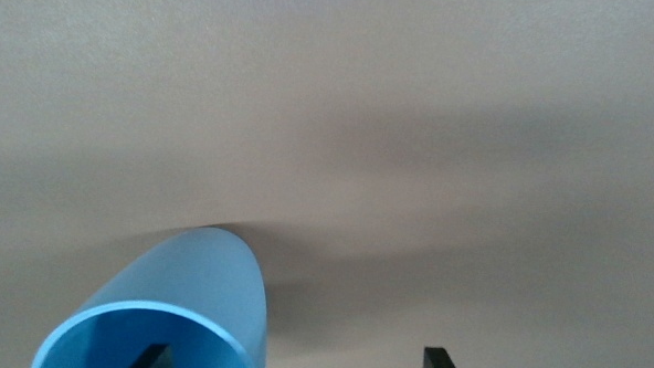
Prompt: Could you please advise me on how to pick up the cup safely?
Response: Grip it gently by its wall or rim, without squeezing too hard.

Prompt: The gripper needs to line up with the spot at [185, 288]; what side-to-side move does that take (inches)? Leave out the unit. Use signs: + is left.
Response: 1.6

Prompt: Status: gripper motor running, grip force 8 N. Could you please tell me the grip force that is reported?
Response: The reported grip force is 8 N.

Prompt: In the tool frame, what's the up-or-down component of the offset to the spot at [185, 288] from the tool axis (inches)? Leave out the unit. Use signs: + is down.
Response: -1.1

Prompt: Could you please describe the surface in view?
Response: A plain, greyish-beige surface

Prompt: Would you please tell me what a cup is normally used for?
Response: A cup is normally used for holding drinks.

